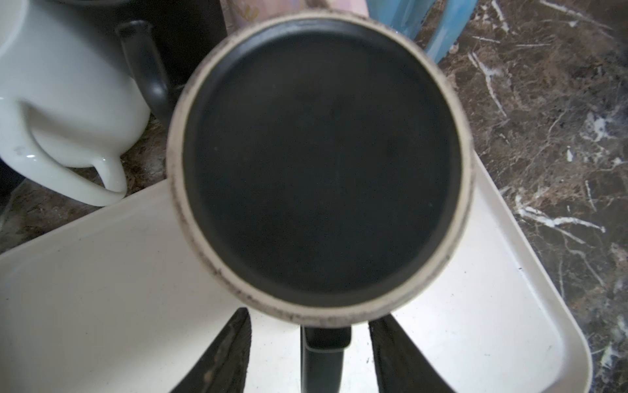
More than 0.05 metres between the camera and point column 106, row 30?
yes
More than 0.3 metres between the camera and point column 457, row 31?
no
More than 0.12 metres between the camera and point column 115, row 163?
yes
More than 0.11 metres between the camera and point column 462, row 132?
no
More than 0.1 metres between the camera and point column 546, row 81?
yes
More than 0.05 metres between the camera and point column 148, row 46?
yes
